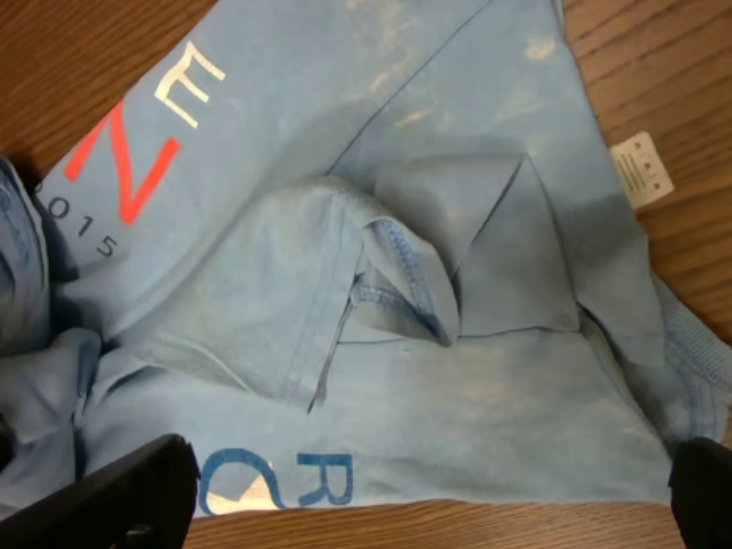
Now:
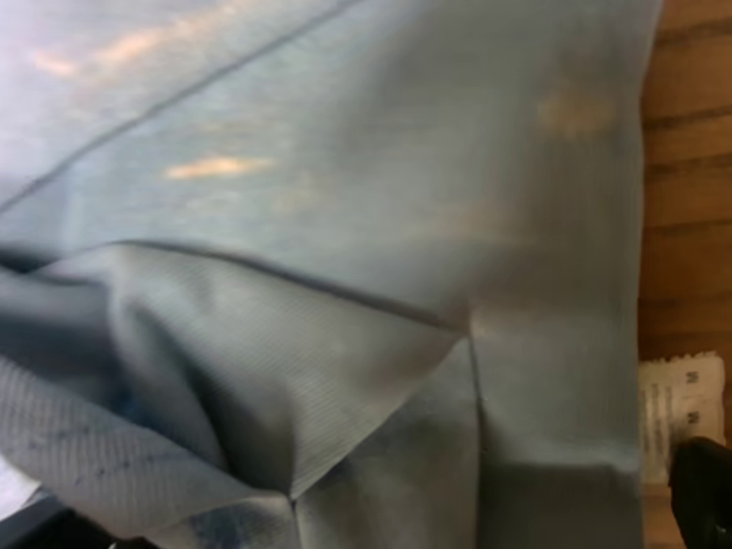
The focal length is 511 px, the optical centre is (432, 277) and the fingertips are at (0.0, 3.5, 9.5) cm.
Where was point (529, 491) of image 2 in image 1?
[579, 221]
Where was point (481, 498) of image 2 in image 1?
[558, 234]
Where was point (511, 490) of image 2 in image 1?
[570, 225]
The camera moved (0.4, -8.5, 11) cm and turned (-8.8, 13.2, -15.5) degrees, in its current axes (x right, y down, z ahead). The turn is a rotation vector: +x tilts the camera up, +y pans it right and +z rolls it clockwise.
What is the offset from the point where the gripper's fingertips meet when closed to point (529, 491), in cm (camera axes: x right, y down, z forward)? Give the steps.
Match in image 1: (579, 221)
Lens distortion: small
Corrected for the turn = (579, 221) rotated by (8.8, -13.2, 15.5) degrees = (480, 170)
Disparity in y = 170 − 491 = -321 px
Pixels from centre = 170 − 277 = -107 px
Depth = (focal length × move down − pixels from centre × move ahead) ÷ disparity = (511 × (-8.5) − (-107) × 11) ÷ (-321) = (-4343.5 − (-1177)) ÷ (-321) = -3166.5 ÷ (-321) = 9.9 cm
Right of the camera = (x − centre x) × depth ÷ focal length = (529 − 432) × 9.9 ÷ 511 = 1.9 cm
Down from the camera = (y − centre y) × depth ÷ focal length = (491 − 277) × 9.9 ÷ 511 = 4.1 cm
Offset = (right, down, depth) − fingertips = (1.9, 4.1, 9.9) − (0.0, 3.5, 9.5) = (1.9, 0.6, 0.4) cm
Would the fingertips close on that exact spot? yes
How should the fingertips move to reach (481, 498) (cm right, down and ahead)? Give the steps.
Match in image 1: (558, 234)
Lens distortion: small
Corrected for the turn = (558, 234) rotated by (8.8, -13.2, 15.5) degrees = (458, 176)
Disparity in y = 176 − 498 = -322 px
Pixels from centre = 176 − 277 = -101 px
Depth = (focal length × move down − pixels from centre × move ahead) ÷ disparity = (511 × (-8.5) − (-101) × 11) ÷ (-322) = (-4343.5 − (-1111)) ÷ (-322) = -3232.5 ÷ (-322) = 10.0 cm
Right of the camera = (x − centre x) × depth ÷ focal length = (481 − 432) × 10.0 ÷ 511 = 1.0 cm
Down from the camera = (y − centre y) × depth ÷ focal length = (498 − 277) × 10.0 ÷ 511 = 4.3 cm
Offset = (right, down, depth) − fingertips = (1.0, 4.3, 10.0) − (0.0, 3.5, 9.5) = (1.0, 0.8, 0.5) cm
Would the fingertips close on that exact spot? maybe
